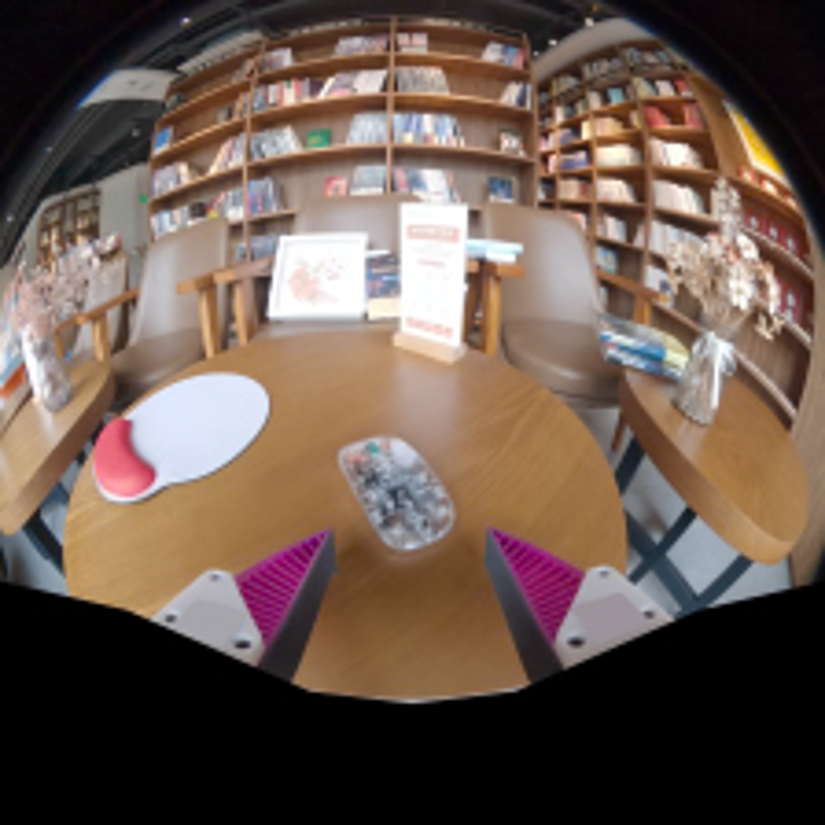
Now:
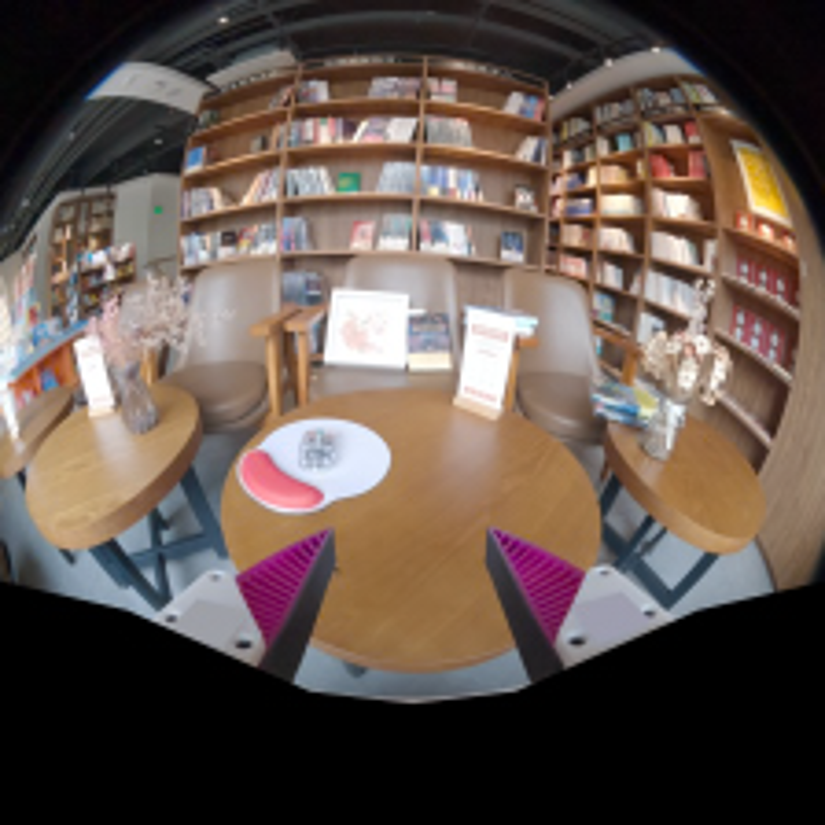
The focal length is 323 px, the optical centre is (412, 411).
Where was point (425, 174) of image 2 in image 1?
[398, 123]
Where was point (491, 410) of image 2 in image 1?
[445, 349]
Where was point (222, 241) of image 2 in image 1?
[191, 214]
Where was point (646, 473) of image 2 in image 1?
[685, 443]
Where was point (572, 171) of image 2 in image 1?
[565, 126]
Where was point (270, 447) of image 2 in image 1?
[137, 415]
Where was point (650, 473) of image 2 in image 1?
[690, 443]
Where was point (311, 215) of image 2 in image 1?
[280, 177]
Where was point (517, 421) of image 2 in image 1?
[486, 365]
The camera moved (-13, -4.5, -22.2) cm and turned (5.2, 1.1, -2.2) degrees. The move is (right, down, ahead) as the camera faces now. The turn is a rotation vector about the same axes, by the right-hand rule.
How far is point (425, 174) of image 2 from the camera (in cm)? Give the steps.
Match in image 1: (398, 123)
Lens distortion: too large to triangulate
Depth by eye ≈ 164.2 cm
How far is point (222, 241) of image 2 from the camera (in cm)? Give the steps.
Match in image 1: (191, 214)
Lens distortion: too large to triangulate
Depth by eye ≈ 178.7 cm
